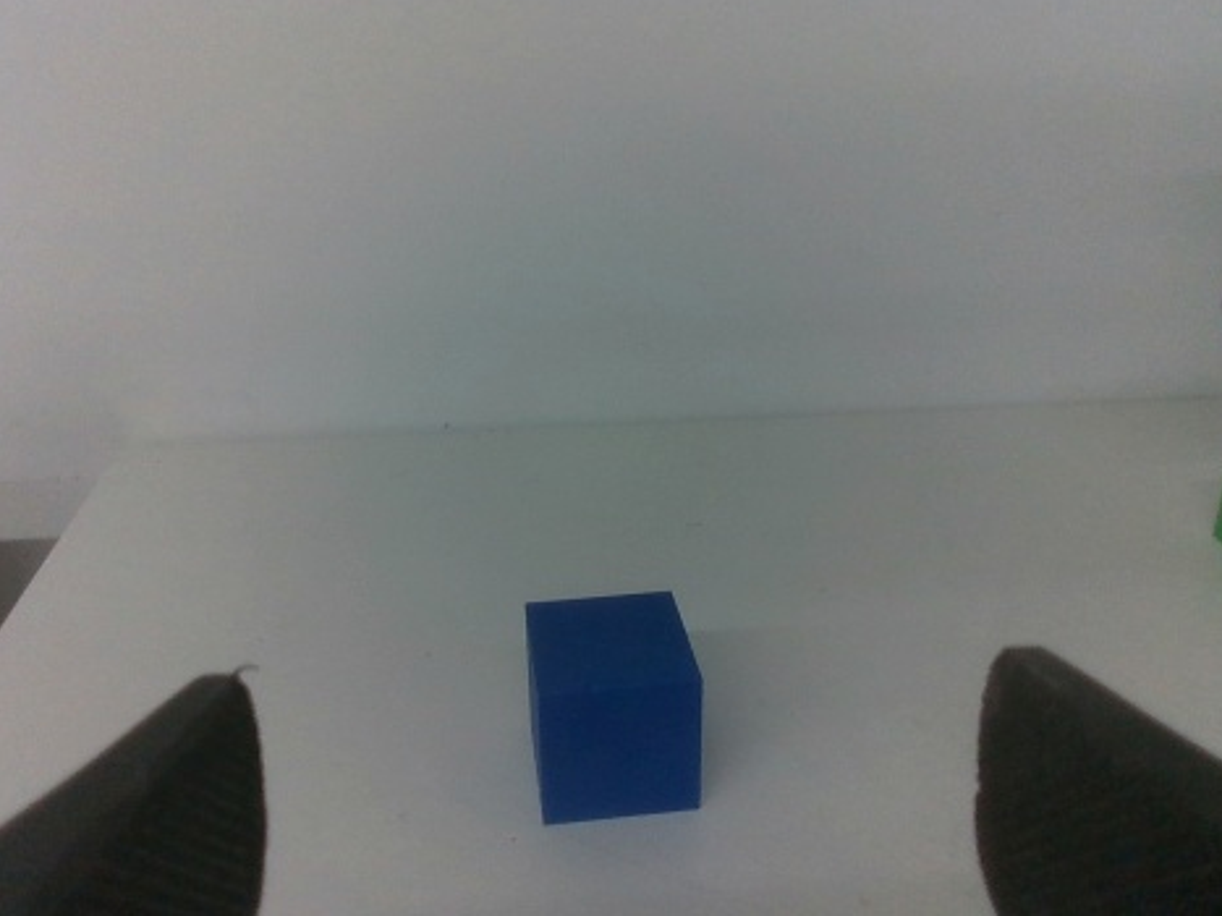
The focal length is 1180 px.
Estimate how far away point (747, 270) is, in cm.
60.9
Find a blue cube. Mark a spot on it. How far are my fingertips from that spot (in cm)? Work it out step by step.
Where the fingertips would meet: at (631, 735), depth ≈ 11.9 cm
Blue cube: at (613, 663), depth ≈ 36.0 cm
Ahead = object depth - fingertip depth = 36.0 - 11.9 = 24.1 cm
Right of the fingertips ≈ 0.2 cm
Down from the fingertips ≈ 3.6 cm
Total distance = sqrt(ahead^2 + right^2 + down^2) = sqrt(24.1^2 + 0.2^2 + 3.6^2) = 24.4 cm
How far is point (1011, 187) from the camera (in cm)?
59.7
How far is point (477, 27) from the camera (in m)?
0.55
